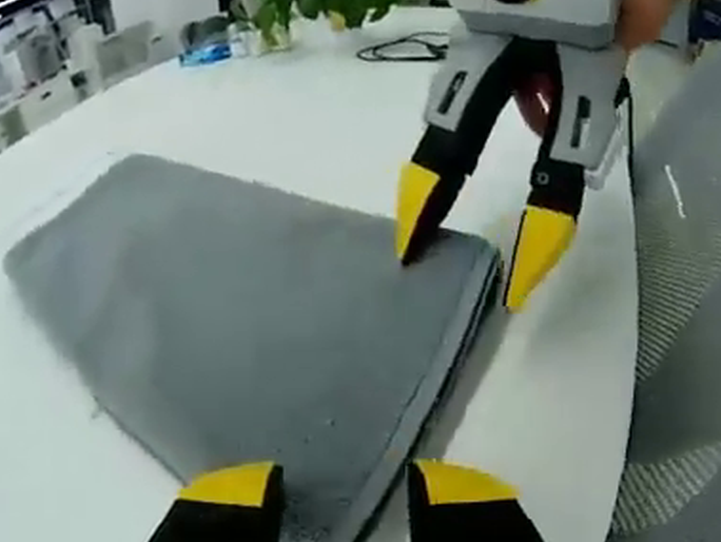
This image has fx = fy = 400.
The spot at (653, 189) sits 27.9 centimeters from the camera.
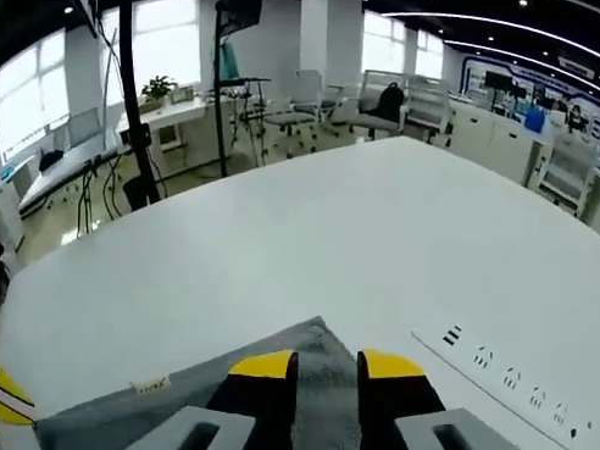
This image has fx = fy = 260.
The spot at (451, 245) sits 32.6 centimeters from the camera.
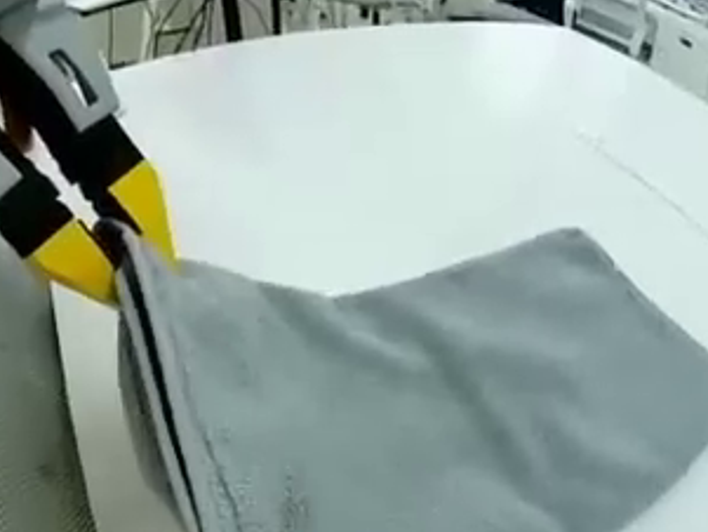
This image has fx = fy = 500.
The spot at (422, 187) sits 42.7 centimeters from the camera.
